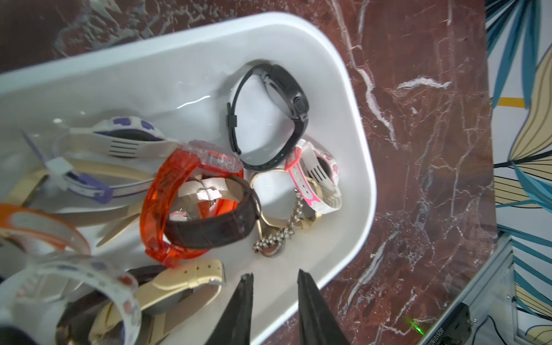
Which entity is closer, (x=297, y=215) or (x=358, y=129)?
(x=358, y=129)

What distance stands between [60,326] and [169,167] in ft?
0.332

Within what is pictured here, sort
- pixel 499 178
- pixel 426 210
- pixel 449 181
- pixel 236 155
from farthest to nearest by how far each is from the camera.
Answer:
pixel 499 178
pixel 449 181
pixel 426 210
pixel 236 155

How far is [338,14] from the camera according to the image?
0.671 feet

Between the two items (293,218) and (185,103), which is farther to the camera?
(293,218)

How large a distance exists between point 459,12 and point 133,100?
0.452 m

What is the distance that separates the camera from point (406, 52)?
254mm

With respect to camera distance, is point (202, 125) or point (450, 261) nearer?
point (202, 125)

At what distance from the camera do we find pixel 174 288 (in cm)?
11.8

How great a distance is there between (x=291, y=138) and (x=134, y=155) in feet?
0.383

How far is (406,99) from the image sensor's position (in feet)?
0.856

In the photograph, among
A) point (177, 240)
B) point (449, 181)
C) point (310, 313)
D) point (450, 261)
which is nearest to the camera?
point (310, 313)

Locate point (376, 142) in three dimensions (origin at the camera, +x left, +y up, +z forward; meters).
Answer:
(-0.127, 0.036, 0.244)

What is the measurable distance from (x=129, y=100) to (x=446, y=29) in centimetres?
41.3

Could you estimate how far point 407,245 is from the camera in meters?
0.288

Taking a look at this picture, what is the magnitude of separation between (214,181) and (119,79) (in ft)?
0.286

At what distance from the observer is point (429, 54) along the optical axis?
0.275m

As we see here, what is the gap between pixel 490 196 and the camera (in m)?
0.393

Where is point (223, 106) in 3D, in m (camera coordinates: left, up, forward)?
(0.043, 0.051, 0.157)

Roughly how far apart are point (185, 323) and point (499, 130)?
61.8 centimetres

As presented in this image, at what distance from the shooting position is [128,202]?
0.137m

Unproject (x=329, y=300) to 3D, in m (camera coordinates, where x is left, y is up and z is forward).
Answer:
(-0.065, -0.144, 0.233)

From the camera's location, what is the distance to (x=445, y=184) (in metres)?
0.318
